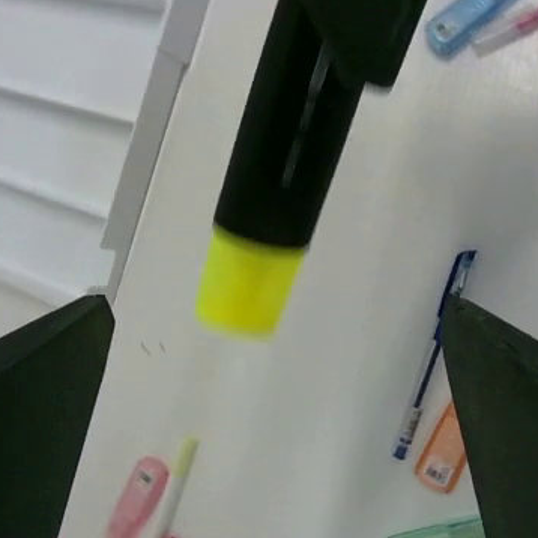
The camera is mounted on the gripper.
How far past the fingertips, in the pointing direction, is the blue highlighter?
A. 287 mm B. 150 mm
A
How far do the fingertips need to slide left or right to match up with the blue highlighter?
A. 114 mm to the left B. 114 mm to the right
B
